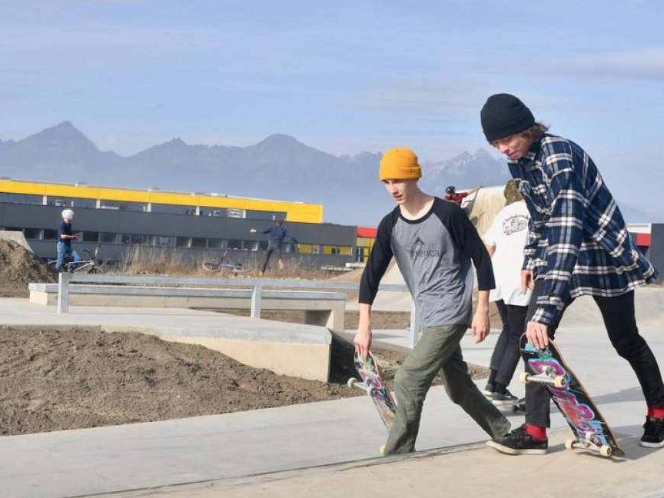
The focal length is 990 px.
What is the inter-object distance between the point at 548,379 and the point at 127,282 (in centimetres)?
793

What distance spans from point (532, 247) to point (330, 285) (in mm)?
7791

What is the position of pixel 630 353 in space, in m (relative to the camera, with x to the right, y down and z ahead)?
(1.69, 0.59, 5.55)

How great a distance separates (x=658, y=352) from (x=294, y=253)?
49.2 meters

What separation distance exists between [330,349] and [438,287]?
4.64 meters

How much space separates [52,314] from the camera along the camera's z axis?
1113 cm

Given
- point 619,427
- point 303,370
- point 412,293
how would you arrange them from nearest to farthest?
point 412,293 → point 619,427 → point 303,370

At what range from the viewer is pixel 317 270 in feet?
111

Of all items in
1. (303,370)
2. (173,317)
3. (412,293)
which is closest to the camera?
(412,293)

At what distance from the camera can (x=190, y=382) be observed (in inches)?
339

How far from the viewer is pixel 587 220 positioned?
5252 millimetres

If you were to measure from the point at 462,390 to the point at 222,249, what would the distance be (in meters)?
60.9

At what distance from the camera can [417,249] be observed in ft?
18.1

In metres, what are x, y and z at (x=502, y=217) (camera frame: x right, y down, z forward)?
(1.42, -0.27, 8.20)

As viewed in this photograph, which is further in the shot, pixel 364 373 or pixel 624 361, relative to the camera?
pixel 624 361

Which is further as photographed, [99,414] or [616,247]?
[99,414]

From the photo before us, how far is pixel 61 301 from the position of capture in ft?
37.1

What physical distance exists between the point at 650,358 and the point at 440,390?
378 centimetres

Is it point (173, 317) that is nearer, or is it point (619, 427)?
point (619, 427)

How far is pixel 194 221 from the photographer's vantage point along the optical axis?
70916mm

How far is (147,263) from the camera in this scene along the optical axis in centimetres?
2614

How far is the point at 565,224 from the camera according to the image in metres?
5.00

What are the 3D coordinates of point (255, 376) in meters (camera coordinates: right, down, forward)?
(-0.72, 1.21, 9.30)
